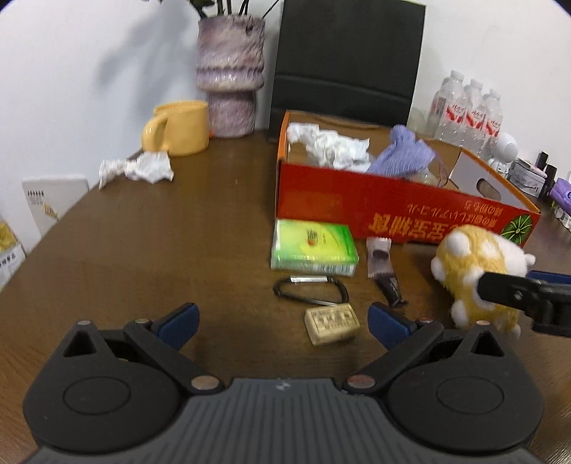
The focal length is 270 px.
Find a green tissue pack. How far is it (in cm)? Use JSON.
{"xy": [312, 248], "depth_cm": 20.6}
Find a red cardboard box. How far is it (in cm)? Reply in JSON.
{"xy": [393, 203], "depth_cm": 22.0}
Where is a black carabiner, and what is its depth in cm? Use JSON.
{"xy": [311, 290], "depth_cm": 19.8}
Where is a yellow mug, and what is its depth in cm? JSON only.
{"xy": [177, 127], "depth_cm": 36.5}
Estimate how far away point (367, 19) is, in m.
0.33
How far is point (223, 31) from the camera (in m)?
0.34
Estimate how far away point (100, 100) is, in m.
0.51
